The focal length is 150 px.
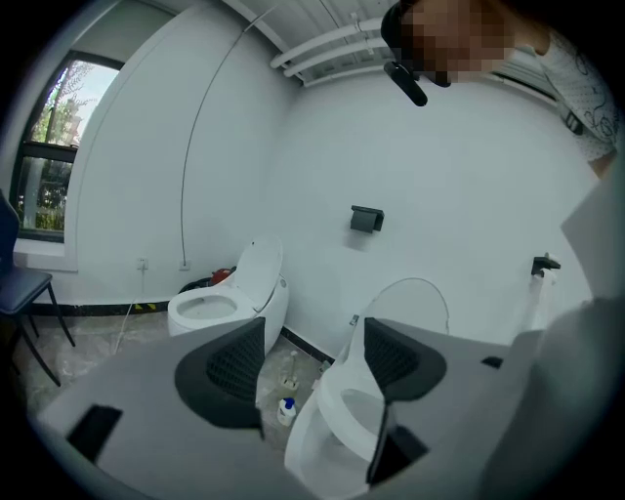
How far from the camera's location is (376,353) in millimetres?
78

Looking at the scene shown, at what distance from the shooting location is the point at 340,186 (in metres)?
0.945

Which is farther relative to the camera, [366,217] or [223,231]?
[223,231]

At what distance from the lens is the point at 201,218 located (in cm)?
97.2

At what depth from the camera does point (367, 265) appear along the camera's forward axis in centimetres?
82.8

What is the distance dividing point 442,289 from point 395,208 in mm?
509

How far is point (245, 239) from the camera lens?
4.412 feet

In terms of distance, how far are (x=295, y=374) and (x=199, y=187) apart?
4.814 feet

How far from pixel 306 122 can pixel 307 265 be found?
133.0 centimetres

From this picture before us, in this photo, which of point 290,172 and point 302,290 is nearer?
point 302,290

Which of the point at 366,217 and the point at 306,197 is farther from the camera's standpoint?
the point at 306,197

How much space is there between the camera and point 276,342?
101.3 centimetres

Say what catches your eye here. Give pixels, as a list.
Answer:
- bowl (305,459)

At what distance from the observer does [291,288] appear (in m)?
1.100

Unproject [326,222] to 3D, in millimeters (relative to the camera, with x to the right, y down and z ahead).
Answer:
(86, -179, 983)

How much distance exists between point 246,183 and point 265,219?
0.372m

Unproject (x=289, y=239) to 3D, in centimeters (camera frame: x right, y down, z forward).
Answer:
(-19.1, -6.9, 114.0)

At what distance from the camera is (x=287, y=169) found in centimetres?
121.2
